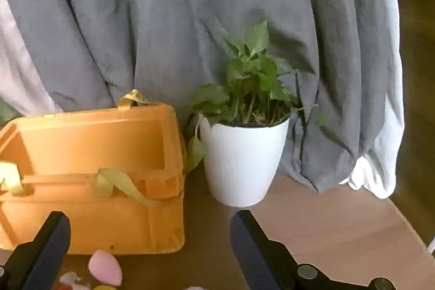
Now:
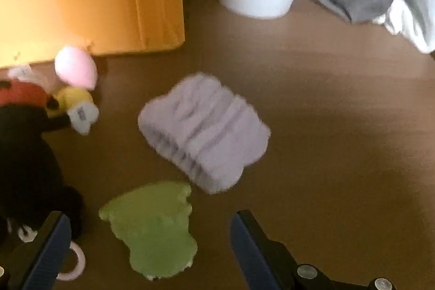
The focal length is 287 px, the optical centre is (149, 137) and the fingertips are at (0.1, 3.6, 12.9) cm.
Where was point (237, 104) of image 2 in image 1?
out of view
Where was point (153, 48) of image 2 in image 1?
[161, 251]
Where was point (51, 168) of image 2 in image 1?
out of view
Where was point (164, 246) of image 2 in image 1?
out of view
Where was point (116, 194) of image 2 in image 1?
out of view
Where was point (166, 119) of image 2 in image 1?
out of view
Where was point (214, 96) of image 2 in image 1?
out of view
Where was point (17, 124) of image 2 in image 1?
out of view
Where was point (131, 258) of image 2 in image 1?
out of view
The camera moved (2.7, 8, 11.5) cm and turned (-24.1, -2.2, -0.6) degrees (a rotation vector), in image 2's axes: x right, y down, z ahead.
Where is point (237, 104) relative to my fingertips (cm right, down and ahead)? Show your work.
In image 1: out of view, so can't triangulate
Depth: about 17.5 cm
Right of the camera: about 5.5 cm
Down from the camera: about -2.1 cm
Offset = (right, down, depth) - fingertips = (5.5, -2.1, 17.5) - (0.1, 3.6, 12.9) = (5.4, -5.7, 4.6) cm
Would the fingertips close on that exact spot? no
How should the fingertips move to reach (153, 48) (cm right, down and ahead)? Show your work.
In image 1: (161, 251)
Lens distortion: too large to triangulate
Depth: about 27.7 cm
Right of the camera: about 0.3 cm
Down from the camera: about -8.9 cm
Offset = (right, down, depth) - fingertips = (0.3, -8.9, 27.7) - (0.1, 3.6, 12.9) = (0.2, -12.5, 14.8) cm
Would the fingertips close on that exact spot? no
